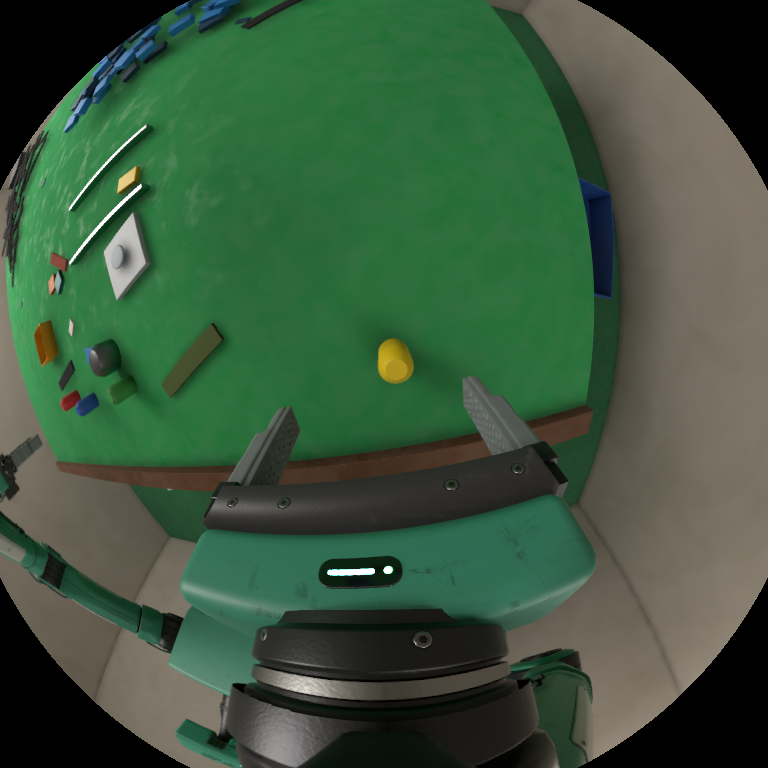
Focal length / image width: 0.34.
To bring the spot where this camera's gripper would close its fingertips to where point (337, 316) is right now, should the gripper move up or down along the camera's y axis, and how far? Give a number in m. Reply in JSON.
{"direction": "up", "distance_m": 0.101}

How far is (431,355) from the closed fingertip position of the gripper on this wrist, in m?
0.200

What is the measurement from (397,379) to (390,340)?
67 millimetres

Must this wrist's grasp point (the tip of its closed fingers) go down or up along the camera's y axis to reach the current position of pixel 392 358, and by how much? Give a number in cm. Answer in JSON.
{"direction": "up", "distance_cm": 4.1}

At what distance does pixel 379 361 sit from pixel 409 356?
34mm

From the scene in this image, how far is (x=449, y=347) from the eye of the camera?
13.42 inches

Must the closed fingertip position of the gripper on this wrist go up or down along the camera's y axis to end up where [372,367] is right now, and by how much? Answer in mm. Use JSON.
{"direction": "up", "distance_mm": 36}

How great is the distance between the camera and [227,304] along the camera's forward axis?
310 millimetres

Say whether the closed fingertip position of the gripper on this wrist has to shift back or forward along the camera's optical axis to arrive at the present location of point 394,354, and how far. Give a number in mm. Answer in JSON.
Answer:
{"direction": "forward", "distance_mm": 115}

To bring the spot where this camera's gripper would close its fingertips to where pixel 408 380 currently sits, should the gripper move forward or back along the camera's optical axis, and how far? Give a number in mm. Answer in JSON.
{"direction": "forward", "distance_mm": 194}

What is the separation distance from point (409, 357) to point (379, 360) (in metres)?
0.034

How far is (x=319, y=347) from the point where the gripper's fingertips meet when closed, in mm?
202

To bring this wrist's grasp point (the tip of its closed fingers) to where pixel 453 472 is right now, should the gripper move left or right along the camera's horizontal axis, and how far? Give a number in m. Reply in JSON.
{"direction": "right", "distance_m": 0.025}

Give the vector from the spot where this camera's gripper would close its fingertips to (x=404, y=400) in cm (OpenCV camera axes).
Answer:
(3.4, 1.0, 20.6)

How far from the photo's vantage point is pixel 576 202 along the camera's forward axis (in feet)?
0.818

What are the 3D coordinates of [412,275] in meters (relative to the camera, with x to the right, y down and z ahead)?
(0.036, -0.136, 0.304)

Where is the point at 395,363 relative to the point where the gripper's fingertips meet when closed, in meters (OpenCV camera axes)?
(0.017, -0.036, 0.113)

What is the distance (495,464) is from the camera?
0.070 m

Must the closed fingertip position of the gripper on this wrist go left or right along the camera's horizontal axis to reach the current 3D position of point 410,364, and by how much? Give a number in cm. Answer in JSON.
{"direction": "right", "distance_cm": 3.3}

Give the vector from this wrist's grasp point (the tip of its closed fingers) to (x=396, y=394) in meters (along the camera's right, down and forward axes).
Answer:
(0.022, 0.001, 0.202)
